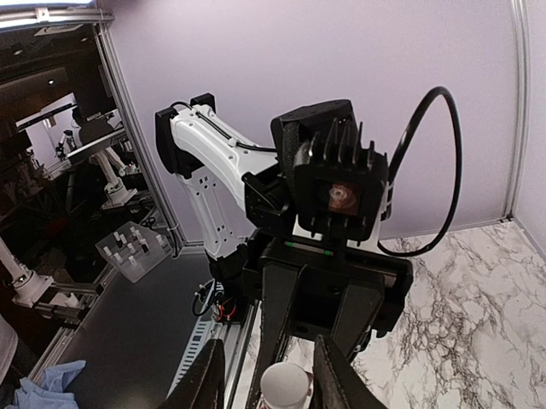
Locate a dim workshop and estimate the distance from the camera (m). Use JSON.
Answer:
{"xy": [51, 170], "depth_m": 2.885}

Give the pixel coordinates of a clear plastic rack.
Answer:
[128,247]

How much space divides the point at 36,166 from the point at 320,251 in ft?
12.103

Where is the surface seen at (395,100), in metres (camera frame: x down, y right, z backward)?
(-0.235, 0.300, -0.606)

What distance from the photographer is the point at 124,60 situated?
25.64 inches

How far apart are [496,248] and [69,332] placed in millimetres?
1151

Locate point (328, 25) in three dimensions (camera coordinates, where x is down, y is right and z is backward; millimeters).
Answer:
(-383, 137, -548)

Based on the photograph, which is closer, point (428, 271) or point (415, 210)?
point (428, 271)

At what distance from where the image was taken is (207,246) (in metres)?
0.564

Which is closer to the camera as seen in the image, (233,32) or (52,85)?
(233,32)

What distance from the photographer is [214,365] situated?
76mm

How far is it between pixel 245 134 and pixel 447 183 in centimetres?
54.7

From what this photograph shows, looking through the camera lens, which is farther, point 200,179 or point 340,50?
point 340,50

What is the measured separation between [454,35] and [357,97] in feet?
0.944

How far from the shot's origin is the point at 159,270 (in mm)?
826

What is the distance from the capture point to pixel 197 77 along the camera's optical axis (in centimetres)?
65.4

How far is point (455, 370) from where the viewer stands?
0.369m

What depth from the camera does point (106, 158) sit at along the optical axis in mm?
1262

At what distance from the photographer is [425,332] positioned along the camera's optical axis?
45.6 centimetres
